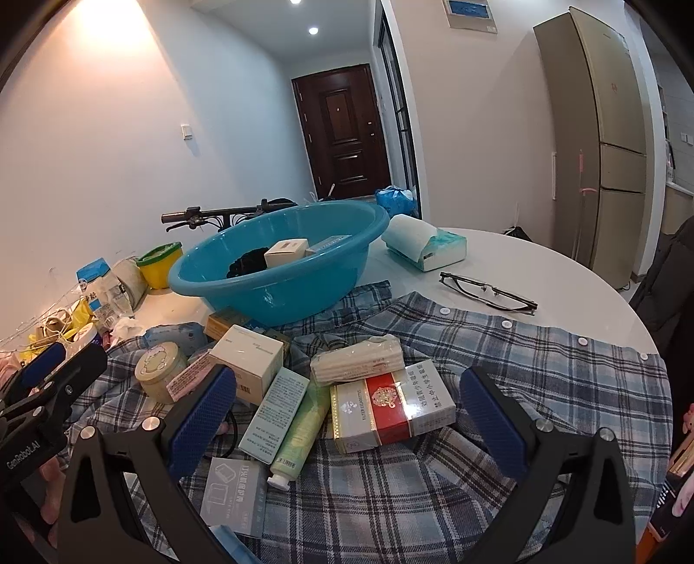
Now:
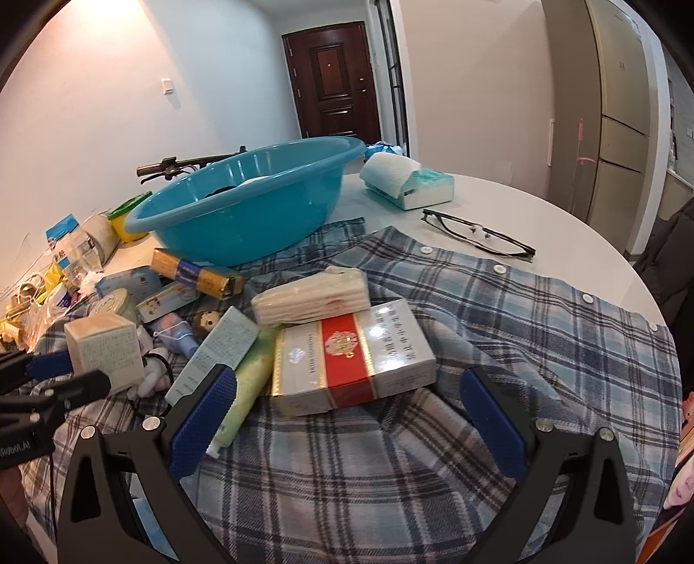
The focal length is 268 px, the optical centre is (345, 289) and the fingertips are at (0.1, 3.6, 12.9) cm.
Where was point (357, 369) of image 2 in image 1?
[398, 415]
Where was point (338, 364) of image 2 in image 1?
[383, 412]
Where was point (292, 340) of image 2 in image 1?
[344, 395]
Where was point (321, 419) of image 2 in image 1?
[370, 454]
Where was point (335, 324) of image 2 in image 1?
[377, 381]
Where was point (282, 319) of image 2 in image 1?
[335, 378]
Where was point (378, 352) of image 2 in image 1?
[413, 402]
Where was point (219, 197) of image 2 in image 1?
[270, 271]
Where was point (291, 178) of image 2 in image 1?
[334, 256]
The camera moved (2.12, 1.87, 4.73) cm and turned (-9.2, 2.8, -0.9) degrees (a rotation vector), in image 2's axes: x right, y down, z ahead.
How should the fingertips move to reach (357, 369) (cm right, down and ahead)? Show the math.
In image 1: (398, 415)
Lens distortion: too large to triangulate
Depth by eye ≈ 13.3 cm
Right of the camera = (x - centre x) · depth / focal length = (357 - 345) · 13.3 / 268 = 0.6 cm
Down from the camera = (y - centre y) · depth / focal length = (369 - 289) · 13.3 / 268 = 4.0 cm
Offset = (right, down, depth) - fingertips = (0.6, 4.0, 13.3) - (0.1, 3.6, 12.9) = (0.5, 0.4, 0.4) cm
Would the fingertips close on that exact spot? yes
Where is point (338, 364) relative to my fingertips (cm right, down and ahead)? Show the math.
In image 1: (383, 412)
Lens distortion: too large to triangulate
Depth by eye ≈ 13.8 cm
Right of the camera = (x - centre x) · depth / focal length = (338 - 345) · 13.8 / 268 = -0.4 cm
Down from the camera = (y - centre y) · depth / focal length = (364 - 289) · 13.8 / 268 = 3.9 cm
Offset = (right, down, depth) - fingertips = (-0.4, 3.9, 13.8) - (0.1, 3.6, 12.9) = (-0.5, 0.3, 0.9) cm
Would the fingertips close on that exact spot? maybe
